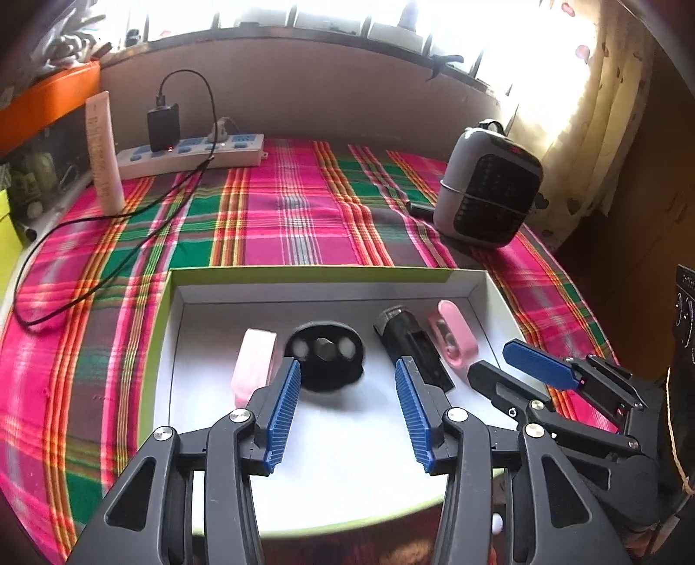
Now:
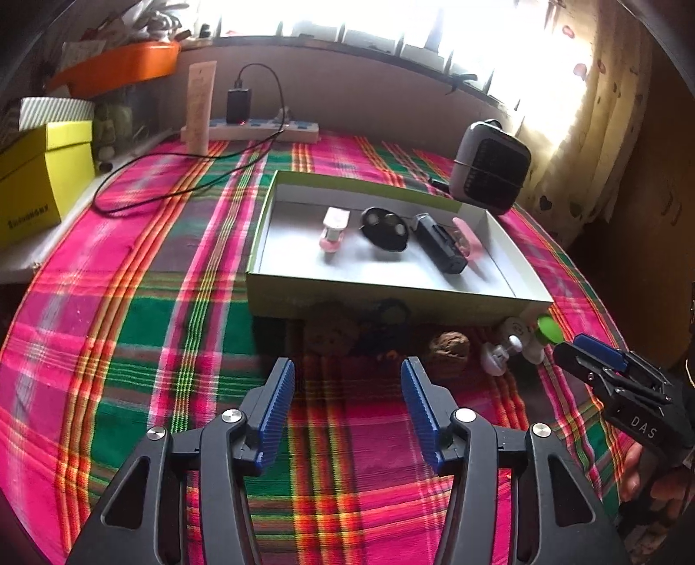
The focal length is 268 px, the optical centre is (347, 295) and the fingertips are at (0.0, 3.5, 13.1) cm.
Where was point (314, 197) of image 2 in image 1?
[236, 295]
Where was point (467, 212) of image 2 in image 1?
[458, 279]
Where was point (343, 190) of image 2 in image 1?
[275, 282]
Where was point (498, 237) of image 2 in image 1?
[499, 317]
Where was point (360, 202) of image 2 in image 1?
[303, 292]
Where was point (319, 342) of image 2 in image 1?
out of view
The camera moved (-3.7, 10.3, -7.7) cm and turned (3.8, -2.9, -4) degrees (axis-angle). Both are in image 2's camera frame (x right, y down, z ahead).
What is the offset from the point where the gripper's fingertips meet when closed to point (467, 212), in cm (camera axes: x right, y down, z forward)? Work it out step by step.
Same point in image 1: (458, 279)
Lens distortion: too large to triangulate
Depth: about 27.9 cm
Right of the camera: about 13.9 cm
Down from the camera: about -9.7 cm
Offset = (right, down, depth) - fingertips = (13.9, -9.7, 27.9) - (0.0, 3.5, 13.1) = (13.9, -13.2, 14.8) cm
Between the fingers? no
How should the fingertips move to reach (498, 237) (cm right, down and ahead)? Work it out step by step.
Same point in image 1: (499, 317)
Lens distortion: too large to triangulate
Depth: about 25.8 cm
Right of the camera: about 16.7 cm
Down from the camera: about -6.4 cm
Offset = (right, down, depth) - fingertips = (16.7, -6.4, 25.8) - (0.0, 3.5, 13.1) = (16.7, -9.9, 12.7) cm
Between the fingers? no
